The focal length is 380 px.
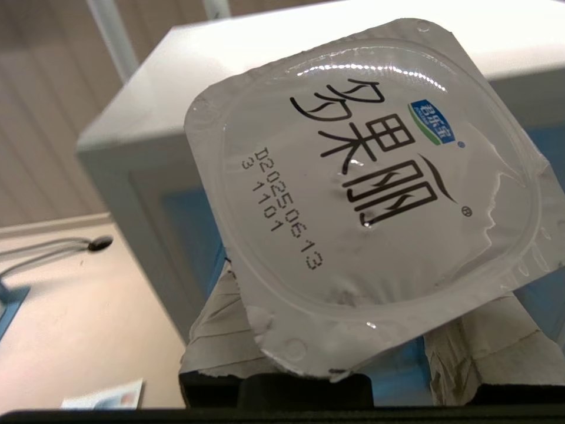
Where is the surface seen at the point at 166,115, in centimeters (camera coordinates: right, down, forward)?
(-6.9, -5.8, 23.5)

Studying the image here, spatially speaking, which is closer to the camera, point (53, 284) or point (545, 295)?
point (545, 295)

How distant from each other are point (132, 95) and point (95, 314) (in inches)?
24.44

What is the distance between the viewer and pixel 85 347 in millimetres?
705

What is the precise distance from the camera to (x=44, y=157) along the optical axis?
90.9 centimetres

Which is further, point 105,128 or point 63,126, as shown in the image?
point 63,126

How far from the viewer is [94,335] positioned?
721 mm

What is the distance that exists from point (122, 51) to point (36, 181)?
0.531 metres

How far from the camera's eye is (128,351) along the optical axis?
26.70 inches

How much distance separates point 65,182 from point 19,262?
207 mm

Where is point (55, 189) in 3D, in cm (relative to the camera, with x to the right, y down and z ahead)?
(-53.7, -5.4, 96.0)

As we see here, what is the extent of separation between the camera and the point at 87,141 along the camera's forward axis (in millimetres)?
221

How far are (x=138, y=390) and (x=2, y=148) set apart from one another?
2.087 feet

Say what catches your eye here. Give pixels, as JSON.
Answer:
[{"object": "cup", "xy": [376, 194]}]

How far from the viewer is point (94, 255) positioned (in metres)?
0.921

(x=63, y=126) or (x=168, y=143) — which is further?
(x=63, y=126)

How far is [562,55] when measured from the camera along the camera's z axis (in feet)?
0.691

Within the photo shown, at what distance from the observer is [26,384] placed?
0.663 metres
